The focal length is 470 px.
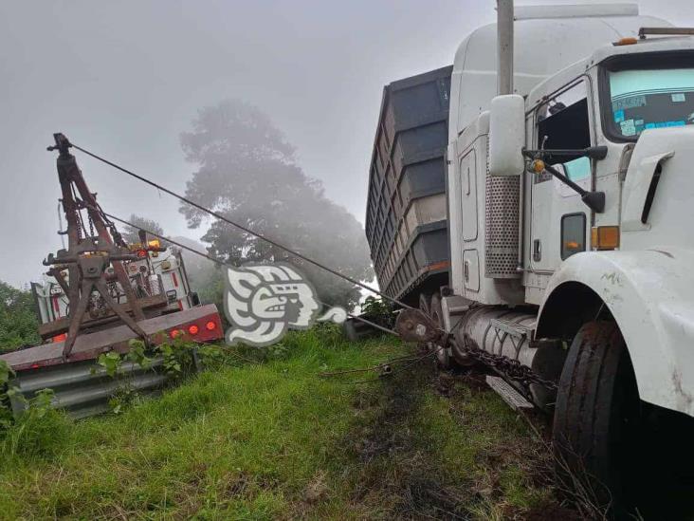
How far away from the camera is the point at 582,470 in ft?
6.11

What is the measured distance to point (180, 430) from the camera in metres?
3.20

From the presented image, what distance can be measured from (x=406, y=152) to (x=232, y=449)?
3.16 meters

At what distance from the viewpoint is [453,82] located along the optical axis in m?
4.00

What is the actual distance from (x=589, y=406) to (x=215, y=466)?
1933 millimetres

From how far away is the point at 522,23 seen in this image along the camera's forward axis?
361 cm

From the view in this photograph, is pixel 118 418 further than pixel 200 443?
Yes

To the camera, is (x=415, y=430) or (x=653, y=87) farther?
(x=415, y=430)

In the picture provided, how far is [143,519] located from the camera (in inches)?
86.6

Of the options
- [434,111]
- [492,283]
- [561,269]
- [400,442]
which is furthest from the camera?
[434,111]

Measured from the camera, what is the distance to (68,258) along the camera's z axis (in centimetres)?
413

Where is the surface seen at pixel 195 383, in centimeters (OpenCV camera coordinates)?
(-131, 107, 406)

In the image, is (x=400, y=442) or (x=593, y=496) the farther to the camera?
(x=400, y=442)

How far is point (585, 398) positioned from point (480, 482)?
30.3 inches

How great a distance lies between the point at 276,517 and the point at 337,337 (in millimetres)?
3958

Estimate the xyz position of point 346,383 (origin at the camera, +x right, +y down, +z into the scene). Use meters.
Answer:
(0.00, 1.13, 4.29)

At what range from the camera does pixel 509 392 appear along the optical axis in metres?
3.17

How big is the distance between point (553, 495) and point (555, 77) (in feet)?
7.66

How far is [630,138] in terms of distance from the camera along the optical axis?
2285 mm

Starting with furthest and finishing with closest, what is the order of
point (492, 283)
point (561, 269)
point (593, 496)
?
point (492, 283)
point (561, 269)
point (593, 496)

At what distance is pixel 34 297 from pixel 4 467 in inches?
262

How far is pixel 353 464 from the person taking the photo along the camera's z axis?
2646mm

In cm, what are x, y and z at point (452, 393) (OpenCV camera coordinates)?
(88, 110, 389)
